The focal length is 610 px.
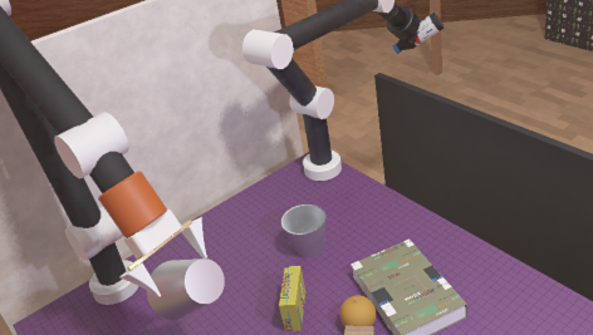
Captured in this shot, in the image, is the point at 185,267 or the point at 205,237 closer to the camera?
the point at 185,267

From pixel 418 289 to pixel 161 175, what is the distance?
2.134ft

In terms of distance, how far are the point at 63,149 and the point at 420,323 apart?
63.4 centimetres

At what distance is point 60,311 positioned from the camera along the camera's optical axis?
1255 mm

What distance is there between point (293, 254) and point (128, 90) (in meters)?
0.485

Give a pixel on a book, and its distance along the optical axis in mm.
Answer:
[408,292], 1101 mm

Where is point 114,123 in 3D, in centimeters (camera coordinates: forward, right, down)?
(91.4, -26.8, -6.6)

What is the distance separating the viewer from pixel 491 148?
1.414m

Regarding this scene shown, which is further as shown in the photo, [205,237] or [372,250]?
[205,237]

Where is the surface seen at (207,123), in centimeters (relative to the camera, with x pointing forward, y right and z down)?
(144.8, -20.8, -10.5)

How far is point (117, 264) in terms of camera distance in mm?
1230

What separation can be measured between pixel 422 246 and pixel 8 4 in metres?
0.875

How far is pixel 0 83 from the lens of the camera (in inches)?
40.92

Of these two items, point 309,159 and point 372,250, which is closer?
point 372,250

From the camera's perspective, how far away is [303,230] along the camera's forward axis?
1.303 metres

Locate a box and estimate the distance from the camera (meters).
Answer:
(292,299), 1.088 meters

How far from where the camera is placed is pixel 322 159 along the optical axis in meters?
1.447

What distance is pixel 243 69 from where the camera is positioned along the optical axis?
57.03 inches

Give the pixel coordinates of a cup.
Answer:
(303, 223)

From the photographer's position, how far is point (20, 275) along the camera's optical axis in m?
1.309
